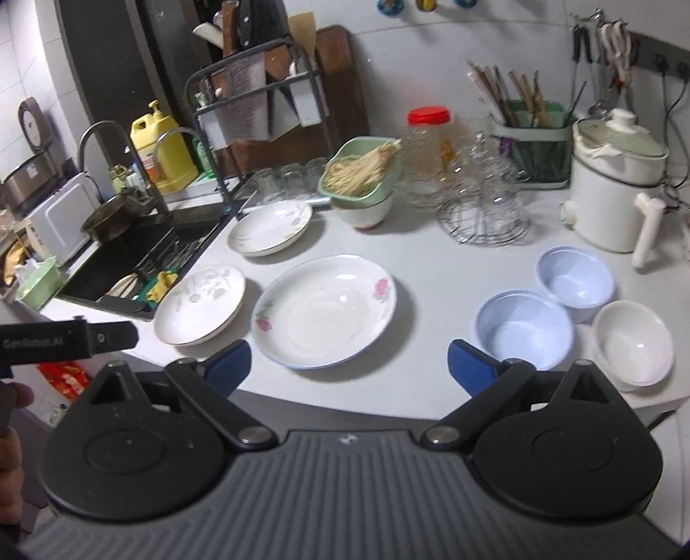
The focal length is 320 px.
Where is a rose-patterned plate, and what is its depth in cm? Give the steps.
Position in the image: (326, 310)
Opposite edges: (251, 333), (396, 291)
Apparent size = √((396 - 251)² + (333 - 291)²) = 151 px
True size ≈ 20.2 cm
Depth = focal length × true size / apparent size = 320 × 20.2 / 151 = 42.8 cm
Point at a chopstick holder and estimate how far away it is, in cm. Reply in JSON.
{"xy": [531, 142], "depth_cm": 52.3}
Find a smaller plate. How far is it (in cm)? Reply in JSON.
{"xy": [271, 228], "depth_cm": 67.8}
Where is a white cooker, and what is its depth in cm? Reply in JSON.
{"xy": [613, 194], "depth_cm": 34.3}
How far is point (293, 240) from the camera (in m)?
0.581
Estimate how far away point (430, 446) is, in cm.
5.2
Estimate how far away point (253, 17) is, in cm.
43.8
